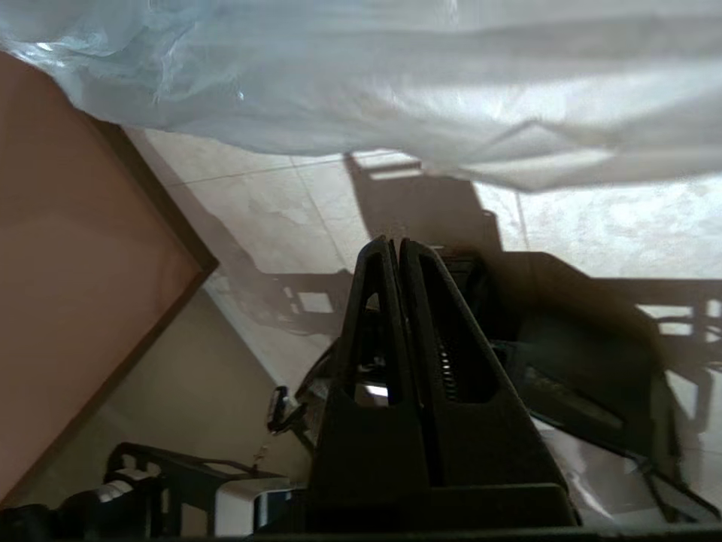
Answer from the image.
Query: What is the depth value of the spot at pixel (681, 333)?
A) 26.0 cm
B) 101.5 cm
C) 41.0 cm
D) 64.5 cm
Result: D) 64.5 cm
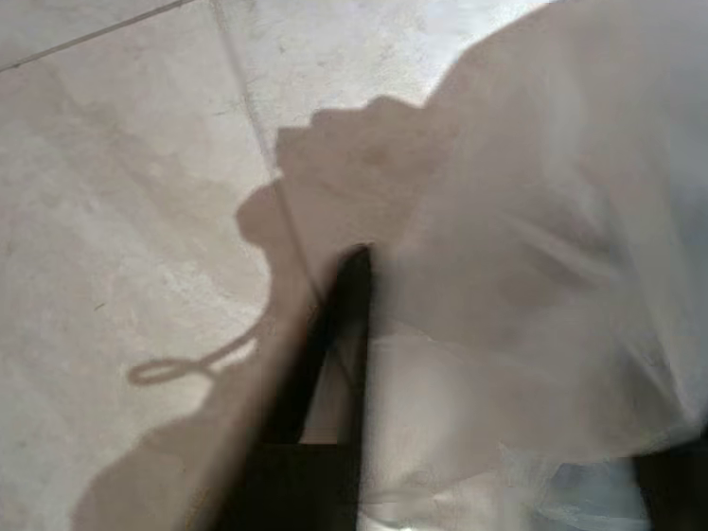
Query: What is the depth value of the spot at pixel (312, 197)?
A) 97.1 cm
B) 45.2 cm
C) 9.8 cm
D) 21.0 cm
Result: B) 45.2 cm
